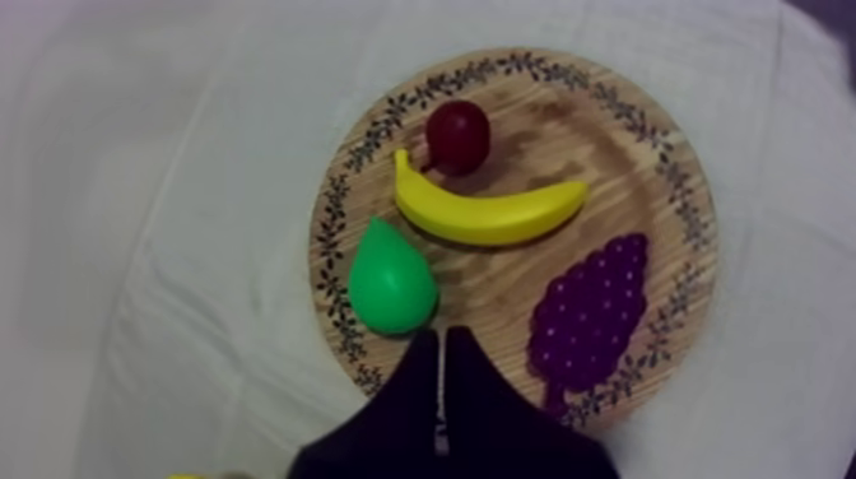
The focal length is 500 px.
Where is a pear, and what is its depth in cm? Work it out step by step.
Position in the image: (392, 279)
Endpoints: (353, 311), (418, 252)
Apparent size = √((418 - 353)² + (311 - 252)²) = 88 px
Physical size ≈ 6.3 cm
Distance = focal length · physical size / apparent size = 500 · 6.3 / 88 = 35.8 cm
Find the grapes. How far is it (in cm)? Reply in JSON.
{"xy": [589, 319], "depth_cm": 30.0}
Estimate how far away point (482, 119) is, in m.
0.37
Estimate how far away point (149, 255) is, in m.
0.49
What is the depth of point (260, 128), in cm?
48.0
